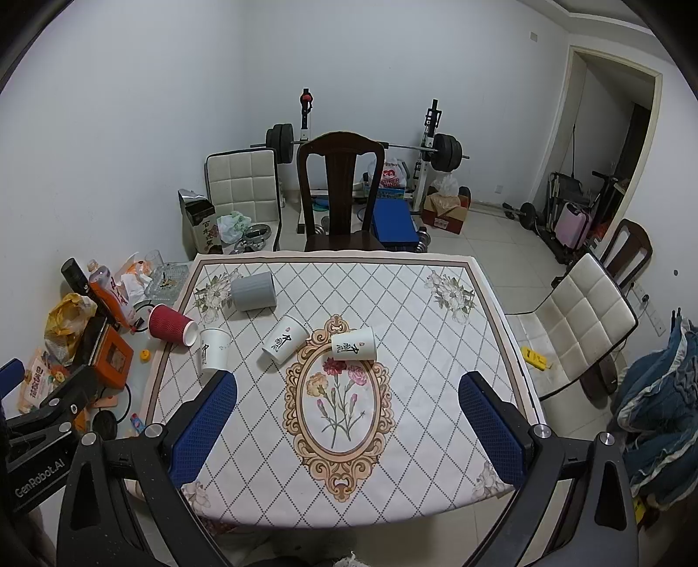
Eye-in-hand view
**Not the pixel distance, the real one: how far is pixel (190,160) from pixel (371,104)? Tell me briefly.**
The real-world distance between pixel (190,160) and pixel (371,104) is approximately 1.54 m.

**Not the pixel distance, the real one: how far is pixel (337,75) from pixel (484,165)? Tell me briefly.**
The real-world distance between pixel (337,75) and pixel (484,165) is approximately 1.68 m.

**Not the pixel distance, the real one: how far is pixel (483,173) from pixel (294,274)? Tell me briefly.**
The real-world distance between pixel (483,173) and pixel (294,274) is approximately 2.55 m.

